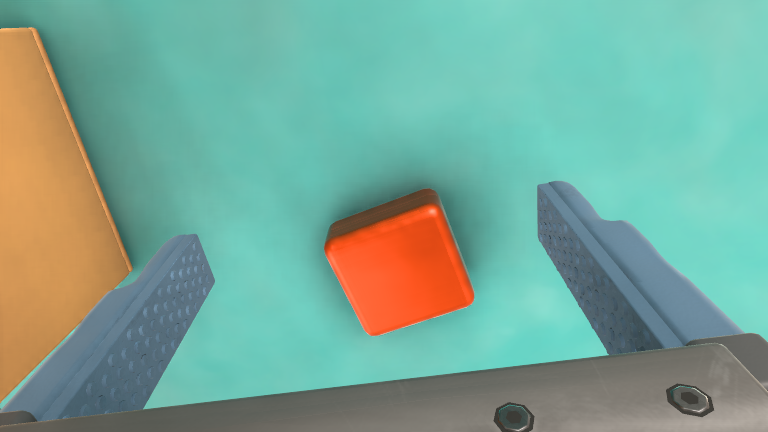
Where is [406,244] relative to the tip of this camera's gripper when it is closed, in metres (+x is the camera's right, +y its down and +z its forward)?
(0.014, 0.004, 0.016)

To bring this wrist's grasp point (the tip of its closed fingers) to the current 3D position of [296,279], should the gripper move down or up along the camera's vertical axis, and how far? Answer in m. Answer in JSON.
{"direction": "down", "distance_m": 0.022}

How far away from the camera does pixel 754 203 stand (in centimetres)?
18.6

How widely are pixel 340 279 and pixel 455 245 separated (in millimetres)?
46

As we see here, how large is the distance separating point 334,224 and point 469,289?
0.059 metres

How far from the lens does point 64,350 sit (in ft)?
0.342

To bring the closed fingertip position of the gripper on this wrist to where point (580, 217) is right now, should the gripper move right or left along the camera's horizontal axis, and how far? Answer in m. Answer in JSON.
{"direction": "right", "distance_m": 0.057}

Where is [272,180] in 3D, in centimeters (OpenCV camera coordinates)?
(-4.5, -1.4, 18.5)

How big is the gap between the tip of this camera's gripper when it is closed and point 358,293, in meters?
0.035

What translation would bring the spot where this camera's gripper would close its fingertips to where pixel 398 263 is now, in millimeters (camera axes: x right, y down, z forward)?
(11, 11, 19)

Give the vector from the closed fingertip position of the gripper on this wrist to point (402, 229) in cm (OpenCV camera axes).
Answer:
(1.2, -0.1, 1.4)

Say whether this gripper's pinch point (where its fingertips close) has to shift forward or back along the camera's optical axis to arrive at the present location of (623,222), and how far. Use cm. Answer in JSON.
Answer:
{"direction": "back", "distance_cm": 3.7}

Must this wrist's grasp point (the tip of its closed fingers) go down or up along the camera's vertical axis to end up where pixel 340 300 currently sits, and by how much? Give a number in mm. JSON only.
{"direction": "down", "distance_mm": 32}

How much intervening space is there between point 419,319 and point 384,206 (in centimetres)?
4.7

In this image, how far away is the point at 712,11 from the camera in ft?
0.518

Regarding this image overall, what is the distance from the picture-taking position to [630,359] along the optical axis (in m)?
0.061

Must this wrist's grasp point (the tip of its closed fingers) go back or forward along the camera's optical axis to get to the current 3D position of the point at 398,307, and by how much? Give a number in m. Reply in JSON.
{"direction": "forward", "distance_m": 0.027}

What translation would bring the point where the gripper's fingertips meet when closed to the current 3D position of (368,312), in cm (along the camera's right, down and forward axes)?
(-0.1, 3.2, 2.8)

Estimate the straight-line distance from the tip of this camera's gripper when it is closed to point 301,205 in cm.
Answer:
4.7

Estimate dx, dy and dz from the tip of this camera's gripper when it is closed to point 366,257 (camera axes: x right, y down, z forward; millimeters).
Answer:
(-1, 9, 18)
